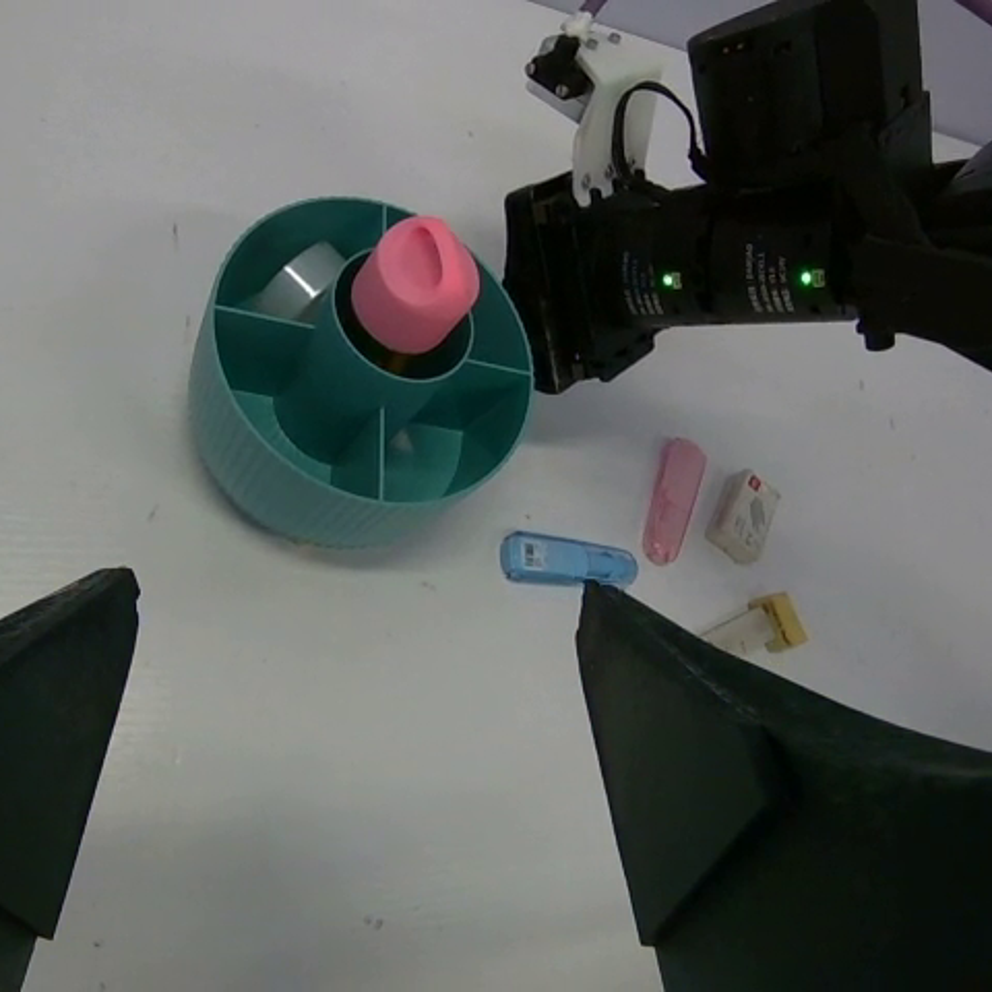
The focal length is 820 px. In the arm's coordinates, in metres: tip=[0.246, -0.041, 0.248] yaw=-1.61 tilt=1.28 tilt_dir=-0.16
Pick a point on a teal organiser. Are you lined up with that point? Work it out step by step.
Teal organiser: at (282, 466)
Spot straight below the gripper: (173, 727)
Gap right in the picture ~ 0.020 m
Gap up in the picture ~ 0.090 m
Picture right, in the arm's axes = (cos(yaw), sin(yaw)) = (cos(-1.61), sin(-1.61)) = (-0.039, -0.999)
Picture up, in the arm's axes = (-sin(yaw), cos(yaw)) = (0.999, -0.039)
Move = gap right * picture right + gap up * picture up = 0.020 * (-0.039, -0.999) + 0.090 * (0.999, -0.039) = (0.089, -0.023) m
Goal = tip + move = (0.246, -0.041) + (0.089, -0.023) = (0.335, -0.064) m
Length of the move = sqrt(0.089**2 + (-0.023)**2) = 0.092 m
Lined up (within 0.02 m)? 0.092 >= 0.02, so no
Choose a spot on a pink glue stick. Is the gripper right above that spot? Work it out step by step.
Pink glue stick: at (414, 284)
Spot straight below the gripper: (173, 727)
Gap right in the picture ~ 0.050 m
Gap up in the picture ~ 0.142 m
Picture right, in the arm's axes = (cos(yaw), sin(yaw)) = (cos(-1.61), sin(-1.61)) = (-0.039, -0.999)
Picture up, in the arm's axes = (-sin(yaw), cos(yaw)) = (0.999, -0.039)
Move = gap right * picture right + gap up * picture up = 0.050 * (-0.039, -0.999) + 0.142 * (0.999, -0.039) = (0.140, -0.055) m
Goal = tip + move = (0.246, -0.041) + (0.140, -0.055) = (0.386, -0.096) m
Length of the move = sqrt(0.140**2 + (-0.055)**2) = 0.150 m
Lined up (within 0.02 m)? 0.150 >= 0.02, so no
